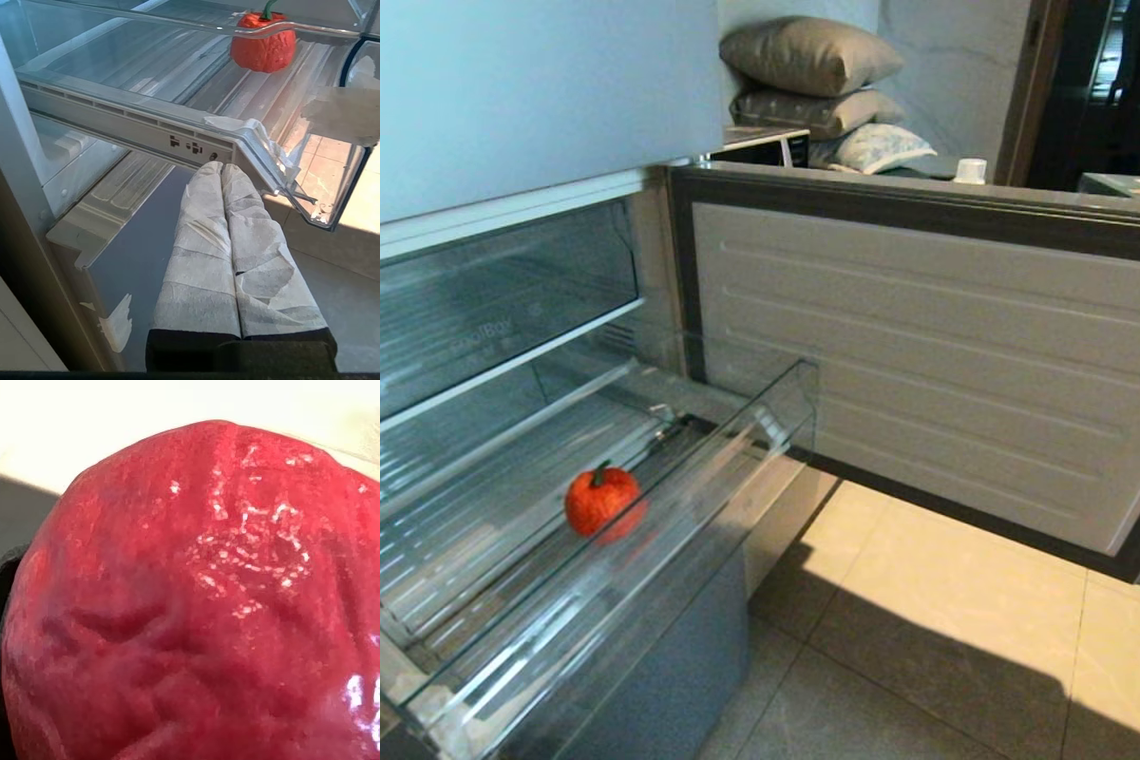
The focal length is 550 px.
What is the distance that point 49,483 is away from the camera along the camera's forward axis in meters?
1.27

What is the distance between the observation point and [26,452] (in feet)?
4.31

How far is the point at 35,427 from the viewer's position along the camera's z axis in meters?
1.36

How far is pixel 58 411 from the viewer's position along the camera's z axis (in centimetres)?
138.9

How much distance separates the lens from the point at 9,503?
1236 millimetres

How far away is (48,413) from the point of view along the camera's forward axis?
4.549 ft
